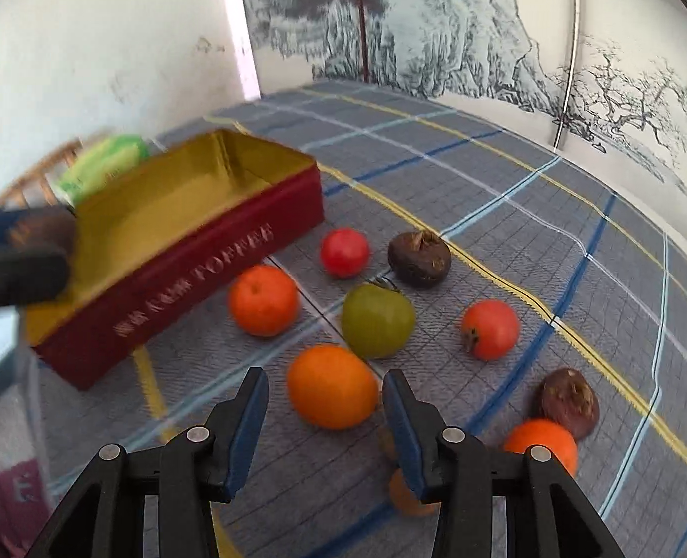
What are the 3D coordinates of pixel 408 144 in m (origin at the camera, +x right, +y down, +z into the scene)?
(0.081, -0.166, 0.349)

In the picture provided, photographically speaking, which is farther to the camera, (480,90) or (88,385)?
(480,90)

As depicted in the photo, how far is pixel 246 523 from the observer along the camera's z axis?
0.099 meters

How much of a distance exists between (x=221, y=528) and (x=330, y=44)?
0.958m

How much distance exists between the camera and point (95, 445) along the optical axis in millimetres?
115

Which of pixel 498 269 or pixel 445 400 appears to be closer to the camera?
pixel 445 400

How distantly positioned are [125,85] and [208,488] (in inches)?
45.31

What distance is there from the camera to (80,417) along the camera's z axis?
126 mm

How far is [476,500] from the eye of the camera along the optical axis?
50mm

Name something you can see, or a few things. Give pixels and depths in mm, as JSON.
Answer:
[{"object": "green tomato", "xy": [377, 321], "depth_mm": 142}, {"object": "orange", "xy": [332, 387], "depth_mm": 108}]

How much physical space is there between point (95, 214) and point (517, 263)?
38.7 centimetres

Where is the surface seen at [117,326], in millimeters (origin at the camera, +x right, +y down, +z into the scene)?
(-134, 26, 145)

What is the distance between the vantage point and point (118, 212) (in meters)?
0.255

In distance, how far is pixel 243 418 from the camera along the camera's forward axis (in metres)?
0.084

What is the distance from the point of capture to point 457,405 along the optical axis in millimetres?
138

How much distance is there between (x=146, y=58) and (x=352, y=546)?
47.99 inches

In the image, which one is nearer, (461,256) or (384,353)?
(384,353)

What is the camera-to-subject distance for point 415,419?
8.4 centimetres
